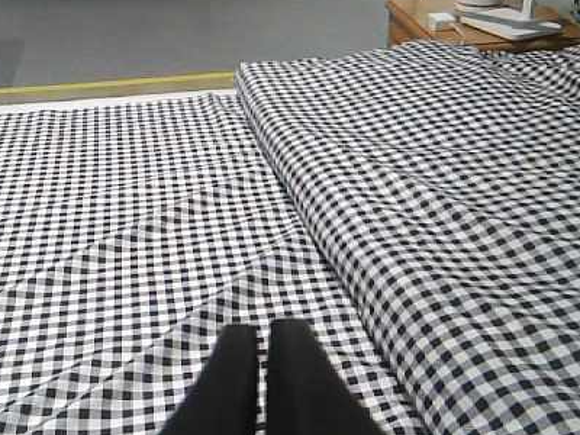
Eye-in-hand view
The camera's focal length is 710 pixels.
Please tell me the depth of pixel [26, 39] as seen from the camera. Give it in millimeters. 3603 mm
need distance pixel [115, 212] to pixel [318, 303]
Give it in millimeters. 362 mm
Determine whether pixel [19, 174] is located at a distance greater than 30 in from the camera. Yes
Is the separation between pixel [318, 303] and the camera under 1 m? Yes
